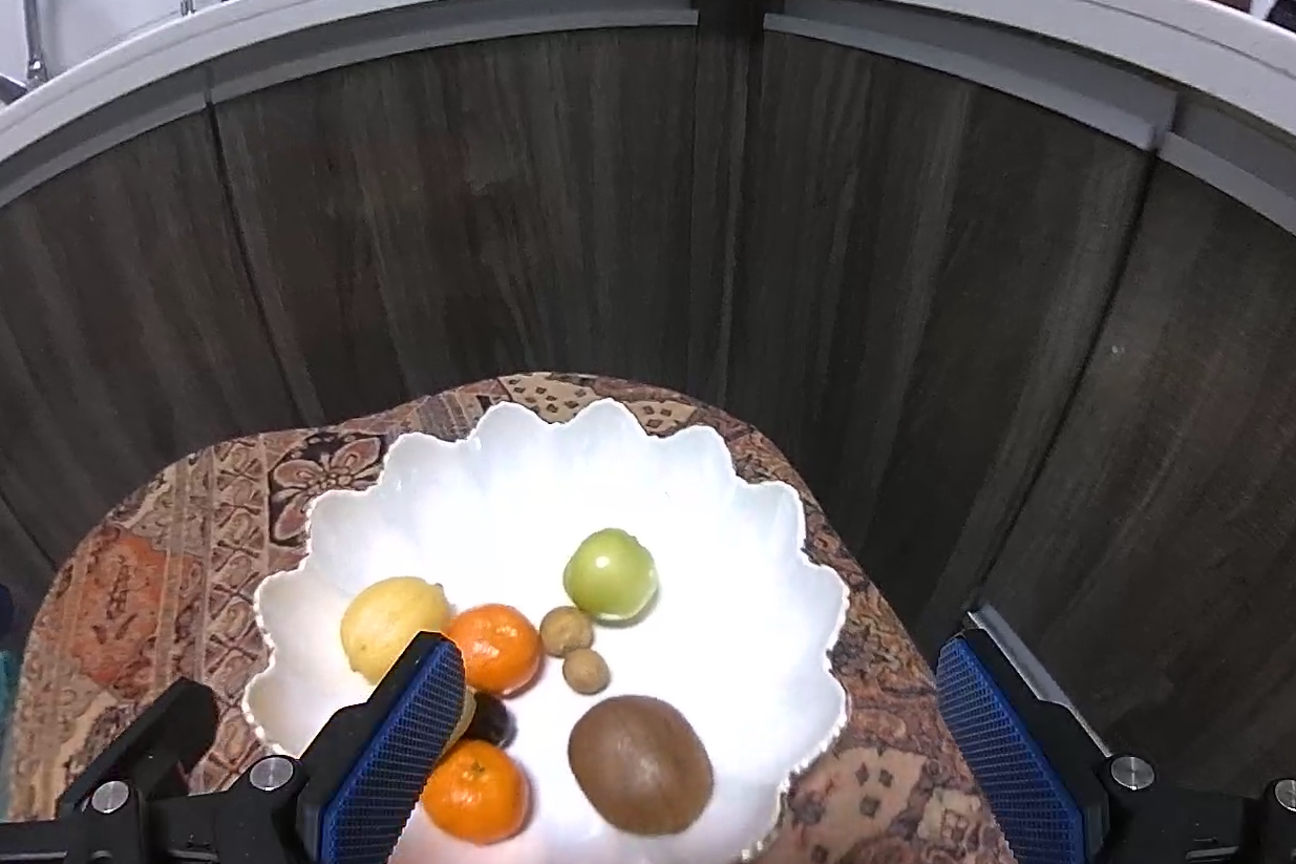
> To tow the lemon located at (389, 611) closer to the centre of the photo, which side of it should the rope be tied to, right or left?
Right.
> To group a napkin with the lemon, which side of the photo, right or left, should it be placed on?
Left.
